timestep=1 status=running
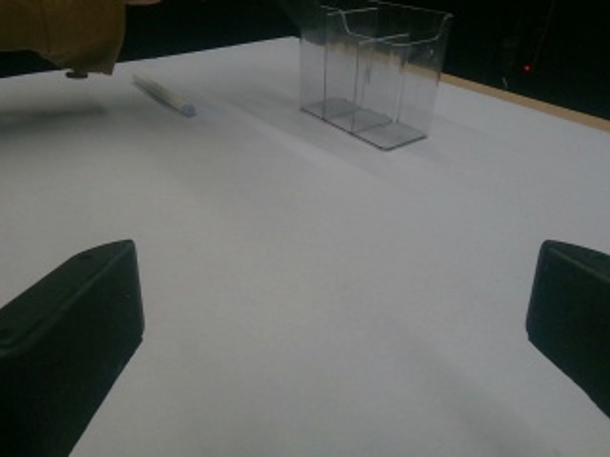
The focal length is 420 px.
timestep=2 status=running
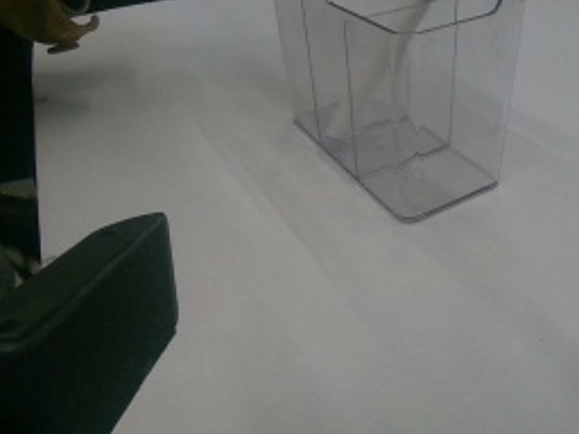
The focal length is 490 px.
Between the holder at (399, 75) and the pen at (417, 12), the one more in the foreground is the holder.
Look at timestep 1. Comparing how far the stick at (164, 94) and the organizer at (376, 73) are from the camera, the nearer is the organizer.
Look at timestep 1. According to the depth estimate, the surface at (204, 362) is eighteen centimetres from the camera.
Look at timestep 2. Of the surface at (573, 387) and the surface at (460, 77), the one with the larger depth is the surface at (460, 77).
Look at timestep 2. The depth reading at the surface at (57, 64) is forty-four centimetres.
